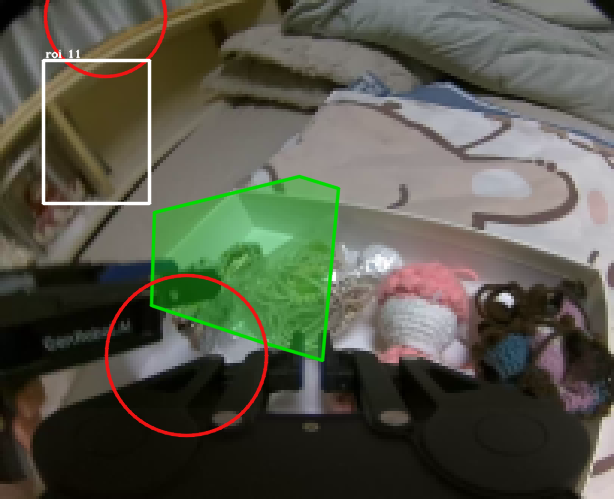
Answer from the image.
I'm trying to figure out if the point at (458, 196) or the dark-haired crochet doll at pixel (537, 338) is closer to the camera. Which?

the dark-haired crochet doll at pixel (537, 338)

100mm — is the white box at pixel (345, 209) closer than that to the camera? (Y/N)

N

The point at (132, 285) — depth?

approximately 98mm

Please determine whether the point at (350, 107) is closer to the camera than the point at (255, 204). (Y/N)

N

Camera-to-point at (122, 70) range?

approximately 515mm

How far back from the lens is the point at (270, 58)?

approximately 428mm

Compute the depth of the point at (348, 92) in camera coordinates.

approximately 365mm

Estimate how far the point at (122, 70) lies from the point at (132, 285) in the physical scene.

approximately 824mm

